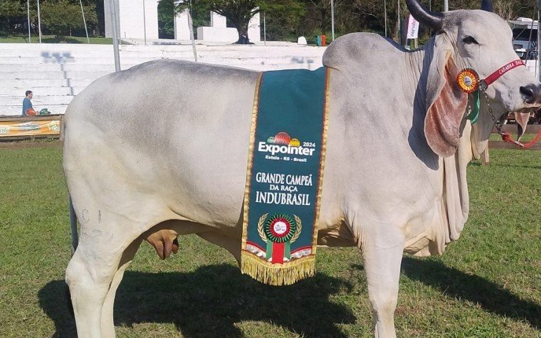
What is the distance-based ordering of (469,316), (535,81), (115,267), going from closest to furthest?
(535,81)
(115,267)
(469,316)

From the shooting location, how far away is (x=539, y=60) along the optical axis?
76.4 ft

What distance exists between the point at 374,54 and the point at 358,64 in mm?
132

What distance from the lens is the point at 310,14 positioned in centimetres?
5948

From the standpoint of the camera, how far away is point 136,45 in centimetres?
4146

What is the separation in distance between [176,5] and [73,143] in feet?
172

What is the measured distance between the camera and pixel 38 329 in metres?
5.31

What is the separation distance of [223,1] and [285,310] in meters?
46.7

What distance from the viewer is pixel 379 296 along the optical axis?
12.9 ft

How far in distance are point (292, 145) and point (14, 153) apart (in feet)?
51.5

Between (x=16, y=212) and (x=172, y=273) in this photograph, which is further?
(x=16, y=212)

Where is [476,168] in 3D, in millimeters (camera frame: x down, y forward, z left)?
(-8, 13238, -4152)

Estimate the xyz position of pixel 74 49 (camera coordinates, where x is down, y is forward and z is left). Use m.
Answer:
(-7.17, 39.54, 11.80)

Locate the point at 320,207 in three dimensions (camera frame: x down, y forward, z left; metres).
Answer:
(0.24, 4.03, -0.31)

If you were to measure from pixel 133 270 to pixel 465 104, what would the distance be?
417 cm

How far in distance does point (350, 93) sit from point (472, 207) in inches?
235

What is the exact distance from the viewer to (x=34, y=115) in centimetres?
2261

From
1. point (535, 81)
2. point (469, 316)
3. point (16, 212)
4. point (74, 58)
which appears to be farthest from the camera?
point (74, 58)

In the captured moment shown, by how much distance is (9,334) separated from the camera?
5.20 meters

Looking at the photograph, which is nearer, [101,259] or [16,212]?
[101,259]

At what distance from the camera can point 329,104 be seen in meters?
4.01

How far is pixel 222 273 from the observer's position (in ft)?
22.0

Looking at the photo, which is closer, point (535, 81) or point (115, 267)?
point (535, 81)
